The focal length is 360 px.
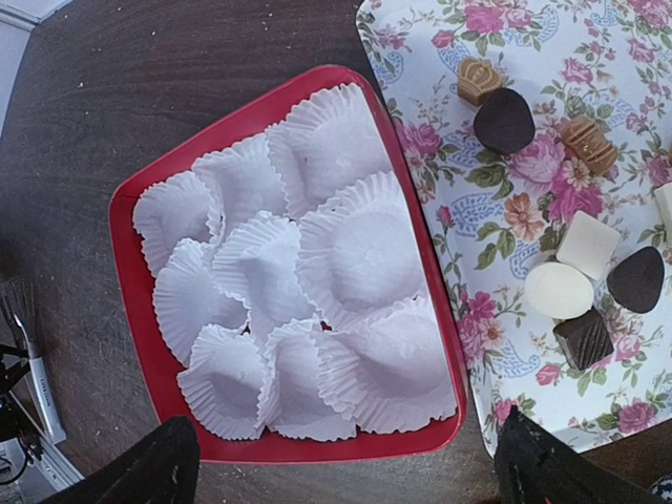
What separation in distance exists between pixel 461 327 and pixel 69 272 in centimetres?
39.2

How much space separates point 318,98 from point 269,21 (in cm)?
11.2

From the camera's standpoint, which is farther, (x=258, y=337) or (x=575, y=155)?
(x=258, y=337)

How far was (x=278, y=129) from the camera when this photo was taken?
0.19 meters

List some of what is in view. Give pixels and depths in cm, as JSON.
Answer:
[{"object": "shiny red box", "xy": [125, 211], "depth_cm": 21.7}, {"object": "flat floral-printed tray", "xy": [473, 189], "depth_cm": 18.0}, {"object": "chocolate", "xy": [503, 119], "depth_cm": 15.7}]

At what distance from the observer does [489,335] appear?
0.584ft

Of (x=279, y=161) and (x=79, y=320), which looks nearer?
(x=279, y=161)

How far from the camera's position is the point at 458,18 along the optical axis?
17.9 centimetres

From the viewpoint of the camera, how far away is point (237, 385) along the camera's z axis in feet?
0.69

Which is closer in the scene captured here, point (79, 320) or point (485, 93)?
point (485, 93)

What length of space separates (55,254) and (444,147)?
1.411ft

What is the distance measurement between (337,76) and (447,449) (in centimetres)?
21.9

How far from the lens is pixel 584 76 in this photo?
15.4 centimetres

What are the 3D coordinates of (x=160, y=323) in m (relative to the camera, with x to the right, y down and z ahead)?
(-0.124, 0.051, 0.219)

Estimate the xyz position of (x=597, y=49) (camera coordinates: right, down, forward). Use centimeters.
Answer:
(15.2, -11.8, 15.0)

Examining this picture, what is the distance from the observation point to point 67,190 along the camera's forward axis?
1.051ft

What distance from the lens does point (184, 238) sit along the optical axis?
220 millimetres

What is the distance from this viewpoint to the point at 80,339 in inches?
12.32
